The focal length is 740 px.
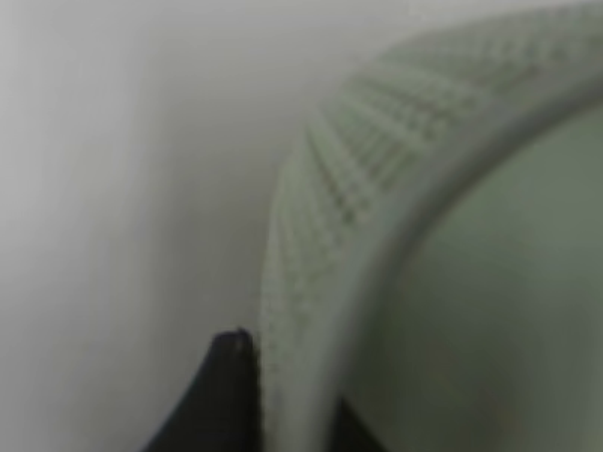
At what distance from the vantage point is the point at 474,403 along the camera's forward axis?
0.167m

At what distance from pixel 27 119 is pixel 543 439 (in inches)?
5.21

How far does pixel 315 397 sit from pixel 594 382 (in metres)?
0.098

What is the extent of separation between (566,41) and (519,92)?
1.9 centimetres

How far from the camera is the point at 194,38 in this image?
0.495ft

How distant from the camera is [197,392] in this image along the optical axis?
0.315ft

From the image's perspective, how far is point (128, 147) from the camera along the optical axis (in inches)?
6.11

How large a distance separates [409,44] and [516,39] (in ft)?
0.071

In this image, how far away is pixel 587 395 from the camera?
0.172m

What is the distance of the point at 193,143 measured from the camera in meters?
0.158

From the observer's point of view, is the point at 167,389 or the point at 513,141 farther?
the point at 167,389

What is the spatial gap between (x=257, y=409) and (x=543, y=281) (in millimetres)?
83

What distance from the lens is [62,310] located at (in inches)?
6.43

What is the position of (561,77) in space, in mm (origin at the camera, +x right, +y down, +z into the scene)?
(51, -29, 148)

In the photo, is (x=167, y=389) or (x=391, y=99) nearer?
(x=391, y=99)

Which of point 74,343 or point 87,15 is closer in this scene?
point 87,15

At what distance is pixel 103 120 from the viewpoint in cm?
15.2

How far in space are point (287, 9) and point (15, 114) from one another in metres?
0.061

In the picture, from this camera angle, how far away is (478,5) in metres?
0.161

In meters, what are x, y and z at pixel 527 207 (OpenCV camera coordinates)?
(0.046, -0.004, 0.157)

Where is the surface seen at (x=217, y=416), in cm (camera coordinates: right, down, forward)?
(-1.0, 2.3, 9.0)
